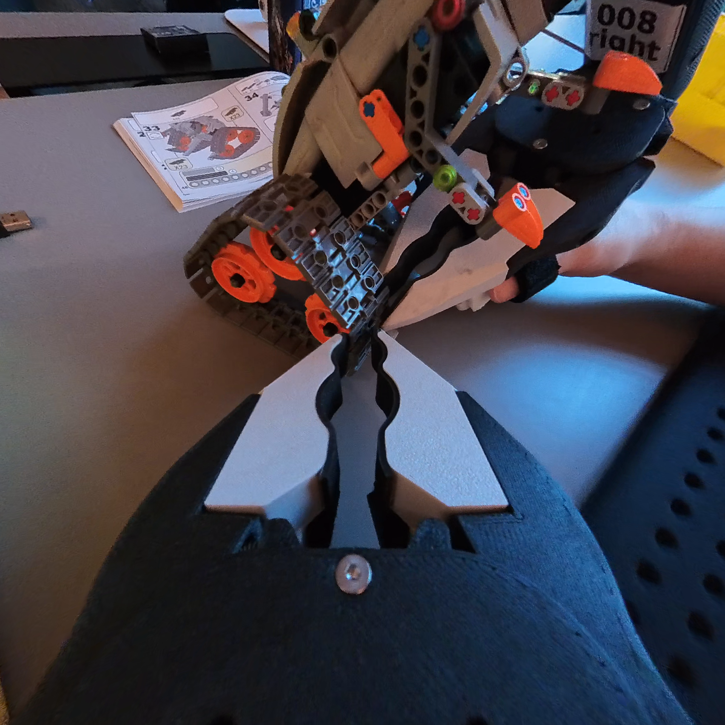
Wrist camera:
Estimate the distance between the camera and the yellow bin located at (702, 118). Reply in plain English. Somewhere near 444 millimetres.
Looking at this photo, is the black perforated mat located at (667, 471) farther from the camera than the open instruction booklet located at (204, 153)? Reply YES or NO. NO
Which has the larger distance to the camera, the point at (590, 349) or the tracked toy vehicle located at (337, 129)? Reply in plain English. The point at (590, 349) is further.
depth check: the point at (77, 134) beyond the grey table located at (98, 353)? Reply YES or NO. YES
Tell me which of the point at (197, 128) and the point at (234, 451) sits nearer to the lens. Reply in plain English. The point at (234, 451) is closer to the camera.
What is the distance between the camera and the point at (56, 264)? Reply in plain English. 185 millimetres or so.
